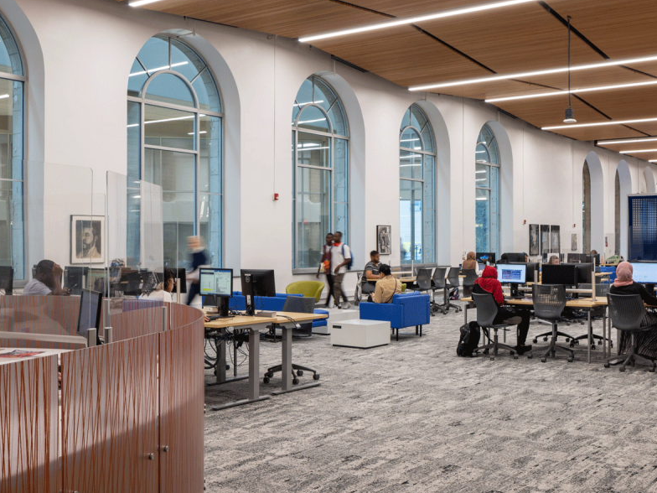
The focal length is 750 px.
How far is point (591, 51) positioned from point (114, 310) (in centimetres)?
1014

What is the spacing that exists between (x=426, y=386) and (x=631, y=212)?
19.5m

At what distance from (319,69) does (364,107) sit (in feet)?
4.96

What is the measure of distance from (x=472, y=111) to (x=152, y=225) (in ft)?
49.1

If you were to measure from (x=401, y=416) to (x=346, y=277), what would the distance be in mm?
8349

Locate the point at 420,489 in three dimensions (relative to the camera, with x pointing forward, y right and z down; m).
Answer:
(4.05, 0.50, 1.31)

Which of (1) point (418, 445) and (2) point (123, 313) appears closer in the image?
(2) point (123, 313)

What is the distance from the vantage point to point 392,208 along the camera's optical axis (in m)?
15.6

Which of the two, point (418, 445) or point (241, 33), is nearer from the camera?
point (418, 445)

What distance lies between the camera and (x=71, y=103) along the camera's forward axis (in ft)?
31.7

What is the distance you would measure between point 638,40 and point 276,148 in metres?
5.96

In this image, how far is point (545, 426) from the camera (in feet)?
17.6

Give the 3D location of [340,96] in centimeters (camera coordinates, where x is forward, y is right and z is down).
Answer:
(1470, 24, -293)

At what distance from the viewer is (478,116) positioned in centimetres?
1809

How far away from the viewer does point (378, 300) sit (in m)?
10.8

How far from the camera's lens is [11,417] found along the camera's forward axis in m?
2.30

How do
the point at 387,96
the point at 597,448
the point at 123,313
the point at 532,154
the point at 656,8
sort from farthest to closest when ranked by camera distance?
the point at 532,154
the point at 387,96
the point at 656,8
the point at 597,448
the point at 123,313

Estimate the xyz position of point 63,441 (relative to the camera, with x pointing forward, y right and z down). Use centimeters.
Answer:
(251, -87, 64)

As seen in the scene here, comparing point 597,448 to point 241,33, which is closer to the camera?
point 597,448

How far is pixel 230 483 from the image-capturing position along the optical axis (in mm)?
4189

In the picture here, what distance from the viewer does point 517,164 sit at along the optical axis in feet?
64.9

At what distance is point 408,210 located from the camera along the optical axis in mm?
16700

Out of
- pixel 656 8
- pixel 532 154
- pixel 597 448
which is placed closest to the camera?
pixel 597 448
